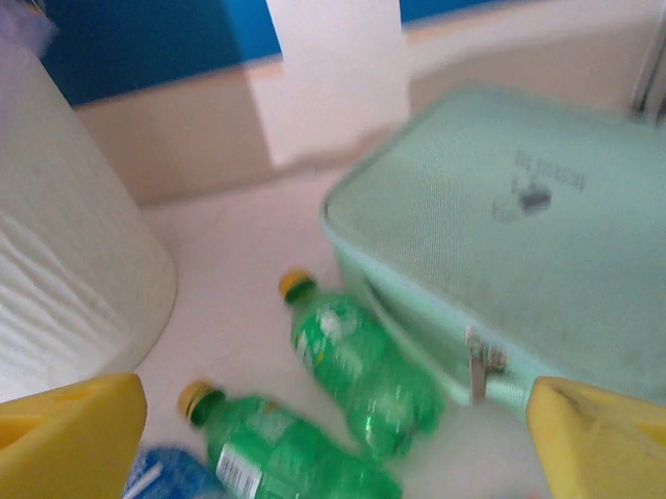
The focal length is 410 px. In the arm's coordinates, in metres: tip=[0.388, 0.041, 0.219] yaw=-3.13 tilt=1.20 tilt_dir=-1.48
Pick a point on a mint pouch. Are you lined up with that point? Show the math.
Mint pouch: pixel (520, 239)
Going straight down, the gripper lands: below the picture
Offset right in the picture ≈ 0.095 m
Offset up in the picture ≈ 0.141 m
Picture right, in the arm's axes = (cos(yaw), sin(yaw)) = (cos(-3.13), sin(-3.13)) = (-1.000, -0.012)
Picture up, in the arm's axes = (-sin(yaw), cos(yaw)) = (0.012, -1.000)
Move = offset right × picture right + offset up × picture up = 0.095 × (-1.000, -0.012) + 0.141 × (0.012, -1.000) = (-0.093, -0.142) m
Goal = tip + move = (0.388, 0.041) + (-0.093, -0.142) = (0.295, -0.101) m
Distance to move = √((-0.093)² + (-0.142)²) = 0.170 m
Lined up (within 0.02 m)? 0.170 ≥ 0.02, so no
